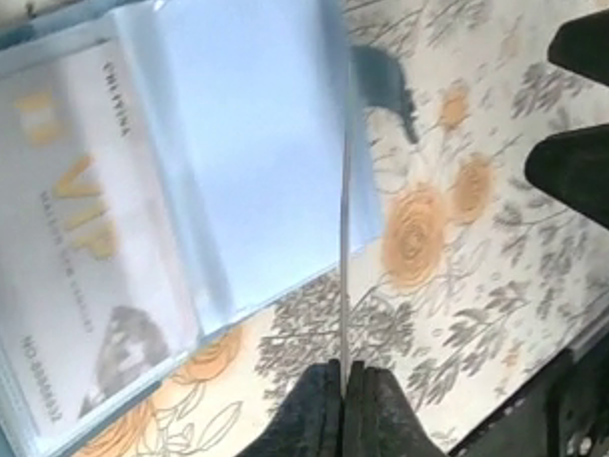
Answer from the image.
- Estimate how far the silver-grey credit card located at (61, 219) lies from pixel (101, 145) in the physical scene. [centimeters] A rough figure will do.
- 2 cm
- For this photo, is pixel (419, 299) or the silver-grey credit card located at (61, 219) closer to the camera?
- The silver-grey credit card located at (61, 219)
- Using depth, how far is pixel (419, 299) from pixel (95, 387), in centimeters? A rough figure will do.
- 16 cm
